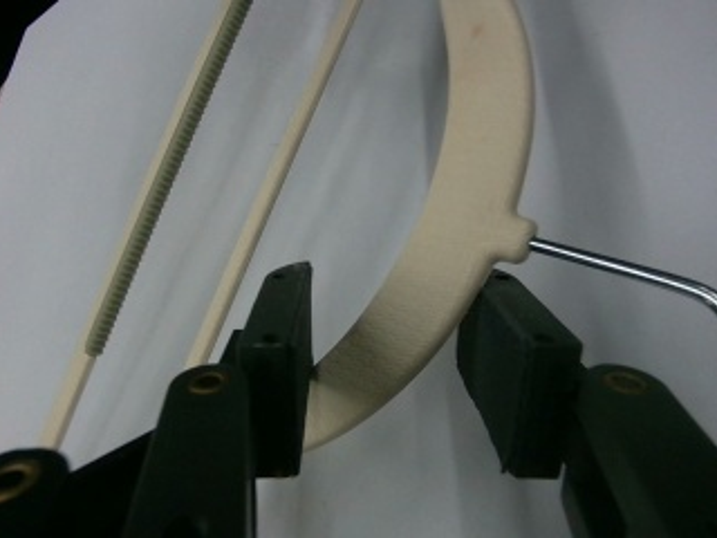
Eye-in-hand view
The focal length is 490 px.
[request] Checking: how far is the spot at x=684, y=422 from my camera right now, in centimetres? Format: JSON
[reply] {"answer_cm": 6.0}
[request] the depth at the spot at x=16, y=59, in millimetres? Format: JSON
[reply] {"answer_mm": 448}
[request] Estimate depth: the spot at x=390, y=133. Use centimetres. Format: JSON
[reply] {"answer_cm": 16.8}
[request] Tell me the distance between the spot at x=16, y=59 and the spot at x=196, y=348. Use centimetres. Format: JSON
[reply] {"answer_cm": 44.0}
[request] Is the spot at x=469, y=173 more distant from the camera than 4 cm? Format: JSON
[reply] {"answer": true}
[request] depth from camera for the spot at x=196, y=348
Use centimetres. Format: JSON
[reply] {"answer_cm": 17.7}
